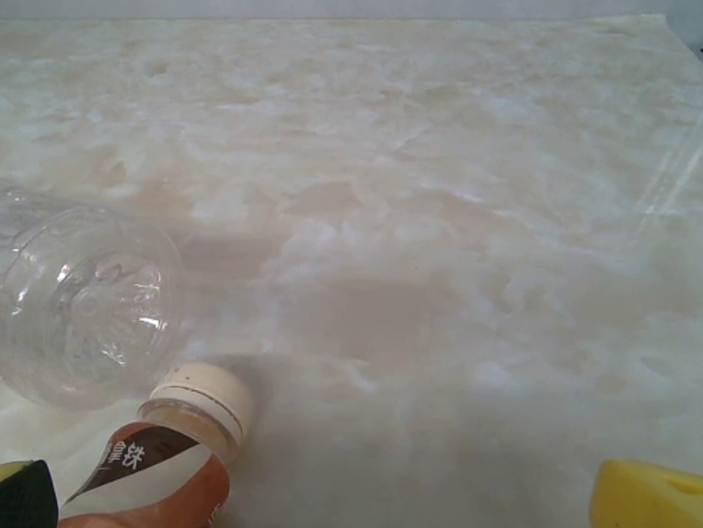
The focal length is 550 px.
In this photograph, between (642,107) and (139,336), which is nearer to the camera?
(139,336)

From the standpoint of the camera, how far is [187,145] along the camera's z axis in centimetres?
30.3

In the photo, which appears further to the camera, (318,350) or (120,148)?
(120,148)

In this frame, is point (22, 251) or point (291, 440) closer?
point (22, 251)

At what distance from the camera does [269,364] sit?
20.5 cm

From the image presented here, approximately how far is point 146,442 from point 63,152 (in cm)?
21.6

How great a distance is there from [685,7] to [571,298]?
0.322 meters

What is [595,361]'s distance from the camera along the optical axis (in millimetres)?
212

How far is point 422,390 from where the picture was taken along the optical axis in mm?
200

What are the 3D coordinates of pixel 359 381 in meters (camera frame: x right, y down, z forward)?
(0.003, 0.043, 0.201)

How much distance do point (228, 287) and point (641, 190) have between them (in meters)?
0.212

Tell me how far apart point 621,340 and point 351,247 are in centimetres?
11.7

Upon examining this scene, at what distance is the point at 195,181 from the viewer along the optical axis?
0.281m

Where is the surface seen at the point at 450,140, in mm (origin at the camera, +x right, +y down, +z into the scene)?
(55, -69, 314)

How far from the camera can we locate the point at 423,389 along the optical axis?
0.656 feet

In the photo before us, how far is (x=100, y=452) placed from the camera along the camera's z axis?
0.582 feet

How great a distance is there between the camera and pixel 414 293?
232 millimetres
